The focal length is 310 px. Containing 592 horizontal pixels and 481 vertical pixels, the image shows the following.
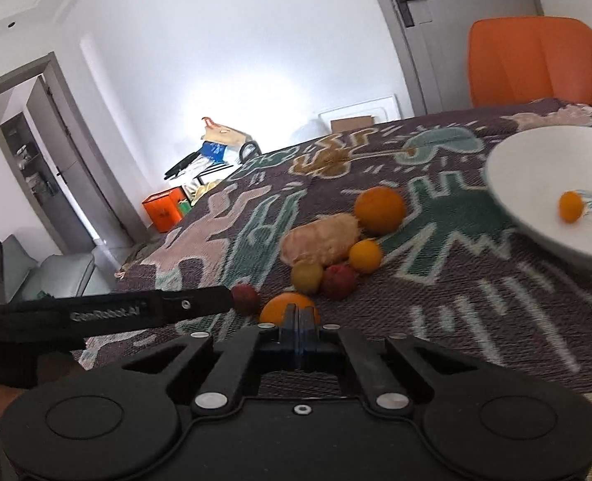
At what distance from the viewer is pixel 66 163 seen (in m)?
2.285

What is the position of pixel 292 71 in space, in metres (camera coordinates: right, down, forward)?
(-0.025, -0.966, 1.589)

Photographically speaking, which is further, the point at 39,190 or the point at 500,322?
the point at 39,190

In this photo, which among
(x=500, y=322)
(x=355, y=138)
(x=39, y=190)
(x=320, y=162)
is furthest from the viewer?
(x=39, y=190)

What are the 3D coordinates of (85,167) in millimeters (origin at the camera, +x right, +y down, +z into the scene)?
(-1930, -656, 2300)

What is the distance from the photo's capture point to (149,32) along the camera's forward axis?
1.620 m

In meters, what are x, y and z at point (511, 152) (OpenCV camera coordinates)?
(0.193, -0.079, 0.220)

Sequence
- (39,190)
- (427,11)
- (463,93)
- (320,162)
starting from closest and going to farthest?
(320,162) → (427,11) → (463,93) → (39,190)

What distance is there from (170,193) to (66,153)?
3.982ft

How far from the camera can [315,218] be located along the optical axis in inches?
12.59

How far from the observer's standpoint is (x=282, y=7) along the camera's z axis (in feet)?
4.425

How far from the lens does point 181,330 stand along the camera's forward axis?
251 millimetres

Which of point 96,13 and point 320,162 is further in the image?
point 96,13

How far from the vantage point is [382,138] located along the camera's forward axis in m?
0.441

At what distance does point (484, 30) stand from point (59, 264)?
86.90 inches

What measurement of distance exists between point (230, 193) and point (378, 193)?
0.300 m

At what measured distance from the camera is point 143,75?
6.102 feet

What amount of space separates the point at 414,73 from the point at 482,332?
1.617 m

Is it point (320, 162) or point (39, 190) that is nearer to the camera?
point (320, 162)

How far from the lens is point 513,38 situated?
476mm

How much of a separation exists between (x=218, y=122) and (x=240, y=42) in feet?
1.926

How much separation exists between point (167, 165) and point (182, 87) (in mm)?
711

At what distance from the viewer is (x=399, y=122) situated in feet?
1.552
